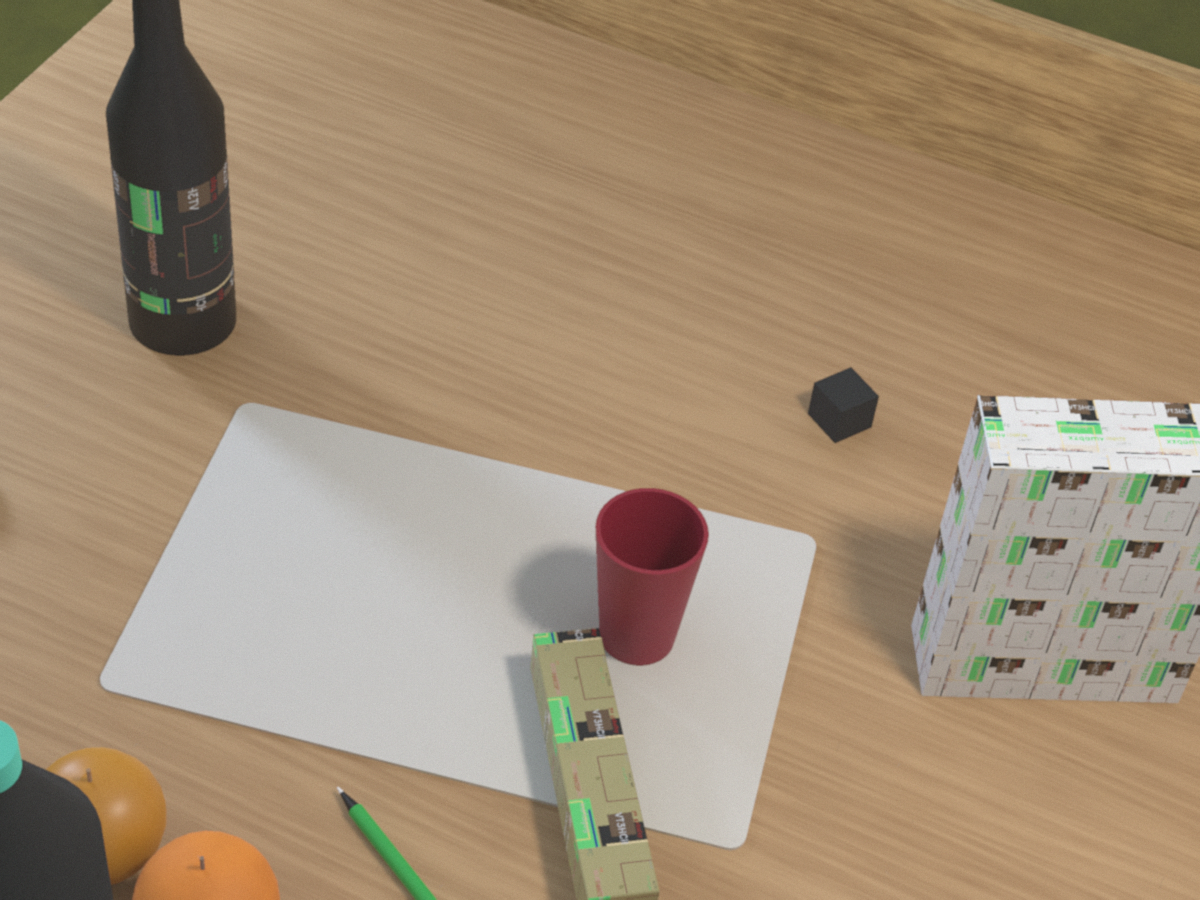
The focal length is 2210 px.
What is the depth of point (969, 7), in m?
1.66
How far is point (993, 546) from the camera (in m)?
1.28
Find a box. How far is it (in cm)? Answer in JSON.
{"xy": [1067, 555], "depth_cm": 129.2}
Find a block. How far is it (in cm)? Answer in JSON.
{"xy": [843, 405], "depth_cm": 151.5}
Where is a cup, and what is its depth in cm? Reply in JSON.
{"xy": [642, 595], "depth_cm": 132.4}
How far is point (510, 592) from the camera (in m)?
1.42
